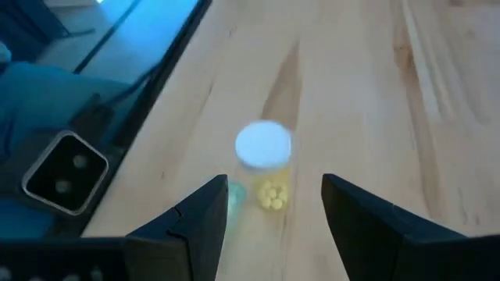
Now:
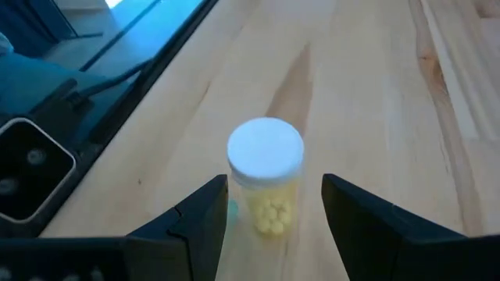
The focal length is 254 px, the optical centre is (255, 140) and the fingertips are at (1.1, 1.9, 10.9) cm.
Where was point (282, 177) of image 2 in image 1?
[278, 164]
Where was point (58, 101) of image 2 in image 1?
[88, 114]
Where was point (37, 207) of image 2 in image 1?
[84, 200]
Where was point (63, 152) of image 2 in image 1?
[99, 156]
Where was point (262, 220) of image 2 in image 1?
[265, 198]
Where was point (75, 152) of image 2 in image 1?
[106, 155]
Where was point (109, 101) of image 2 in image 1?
[127, 107]
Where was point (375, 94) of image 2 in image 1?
[356, 86]
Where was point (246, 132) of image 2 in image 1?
[247, 134]
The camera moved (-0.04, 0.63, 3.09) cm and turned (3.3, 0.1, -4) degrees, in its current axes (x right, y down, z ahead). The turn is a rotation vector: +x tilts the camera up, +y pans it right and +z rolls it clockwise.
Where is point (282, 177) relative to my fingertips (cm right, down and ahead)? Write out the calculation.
Same point in image 1: (278, 164)
Lens distortion: small
With the camera's turn undone = (278, 164) rotated by (-3.3, -0.1, 4) degrees = (275, 180)
Disparity in x = 275 − 282 = -7 px, too small to triangulate
Estimated depth ≈ 8.3 cm
Right of the camera = (x − centre x) × depth ÷ focal length = (282 − 255) × 8.3 ÷ 254 = 0.9 cm
Down from the camera = (y − centre y) × depth ÷ focal length = (177 − 140) × 8.3 ÷ 254 = 1.2 cm
Offset = (right, down, depth) − fingertips = (0.9, 1.2, 8.3) − (1.1, 1.9, 10.9) = (-0.2, -0.7, -2.6) cm
Is that point where the fingertips would close? maybe
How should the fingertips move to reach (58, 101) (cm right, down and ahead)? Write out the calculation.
Same point in image 1: (88, 114)
Lens distortion: small
With the camera's turn undone = (88, 114) rotated by (-3.3, -0.1, 4) degrees = (90, 117)
Disparity in x = 90 − 58 = 32 px
Pixels from centre = 90 − 255 = -165 px
Depth = (focal length × move right − pixels from centre × move ahead) ÷ disparity = (254 × (-0.04) − (-165) × 3.09) ÷ 32 = (-10.16 − (-509.85)) ÷ 32 = 499.69 ÷ 32 = 15.6 cm
Right of the camera = (x − centre x) × depth ÷ focal length = (58 − 255) × 15.6 ÷ 254 = -12.1 cm
Down from the camera = (y − centre y) × depth ÷ focal length = (101 − 140) × 15.6 ÷ 254 = -2.4 cm
Offset = (right, down, depth) − fingertips = (-12.1, -2.4, 15.6) − (1.1, 1.9, 10.9) = (-13.2, -4.3, 4.7) cm
Is that point where the fingertips would close? no
